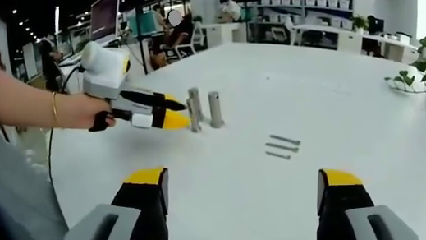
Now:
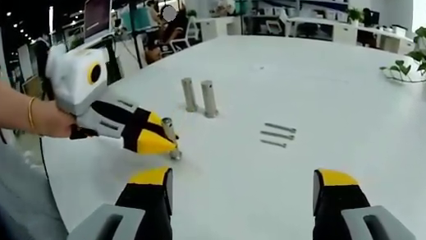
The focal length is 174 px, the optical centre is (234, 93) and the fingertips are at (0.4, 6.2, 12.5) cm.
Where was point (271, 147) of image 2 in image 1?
[275, 159]
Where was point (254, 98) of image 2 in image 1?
[259, 108]
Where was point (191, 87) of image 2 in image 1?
[198, 97]
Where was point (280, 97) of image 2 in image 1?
[285, 108]
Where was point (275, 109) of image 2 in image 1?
[279, 119]
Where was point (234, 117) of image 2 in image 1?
[239, 127]
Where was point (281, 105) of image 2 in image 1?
[285, 116]
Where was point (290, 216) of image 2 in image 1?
[292, 225]
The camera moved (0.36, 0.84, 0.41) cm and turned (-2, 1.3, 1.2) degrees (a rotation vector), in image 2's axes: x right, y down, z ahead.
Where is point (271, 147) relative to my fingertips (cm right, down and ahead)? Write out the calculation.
Same point in image 1: (275, 159)
Lens distortion: small
Corrected for the turn = (275, 159) rotated by (2, -1.3, -1.2) degrees = (272, 151)
Disparity in y = 151 - 147 = 4 px, too small to triangulate
Depth by eye ≈ 23.3 cm
Right of the camera ≈ 5.2 cm
Down from the camera ≈ 7.5 cm
Offset = (right, down, depth) - fingertips = (5.2, 7.5, 23.3) - (0.4, 6.2, 12.5) = (4.8, 1.3, 10.8) cm
Between the fingers? no
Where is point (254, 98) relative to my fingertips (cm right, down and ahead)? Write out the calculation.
Same point in image 1: (259, 108)
Lens distortion: small
Corrected for the turn = (259, 108) rotated by (2, -1.3, -1.2) degrees = (255, 101)
Disparity in y = 101 - 98 = 3 px, too small to triangulate
Depth by eye ≈ 36.2 cm
Right of the camera ≈ 4.1 cm
Down from the camera ≈ 0.9 cm
Offset = (right, down, depth) - fingertips = (4.1, 0.9, 36.2) - (0.4, 6.2, 12.5) = (3.7, -5.3, 23.7) cm
Between the fingers? no
